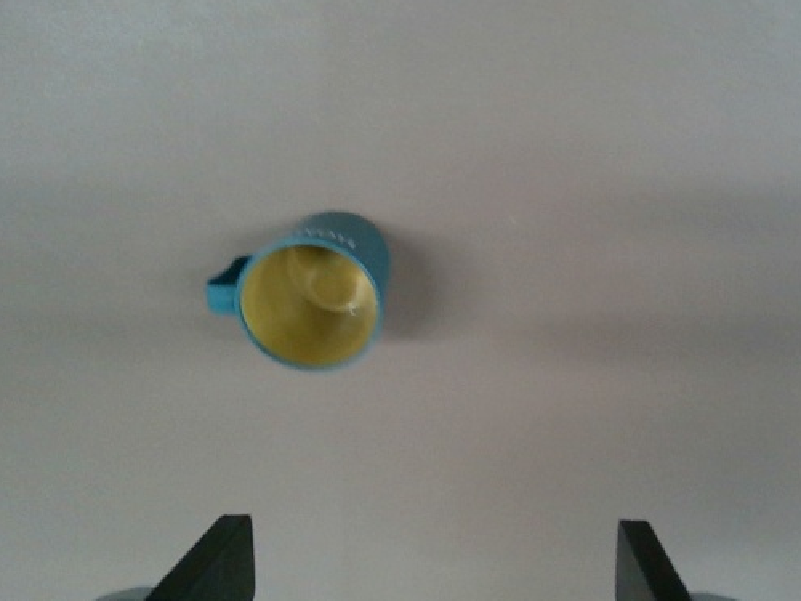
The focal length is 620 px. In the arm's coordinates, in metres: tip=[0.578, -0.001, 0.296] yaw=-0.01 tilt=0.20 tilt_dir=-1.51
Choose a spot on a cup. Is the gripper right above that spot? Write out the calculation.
Cup: pixel (309, 310)
Spot straight below the gripper: (455, 260)
Offset right in the image ≈ -0.105 m
Offset up in the image ≈ -0.033 m
Image right, in the arm's axes = (cos(yaw), sin(yaw)) = (cos(-0.01), sin(-0.01)) = (1.000, -0.010)
Image up, in the arm's axes = (-sin(yaw), cos(yaw)) = (0.010, 1.000)
Move = offset right · image right + offset up · image up = -0.105 · (1.000, -0.010) + (-0.033) · (0.010, 1.000) = (-0.105, -0.032) m
Target = tip + move = (0.578, -0.001) + (-0.105, -0.032) = (0.473, -0.033) m
Length of the move = √((-0.105)² + (-0.032)²) = 0.110 m
Lined up (within 0.02 m)? 0.110 ≥ 0.02, so no
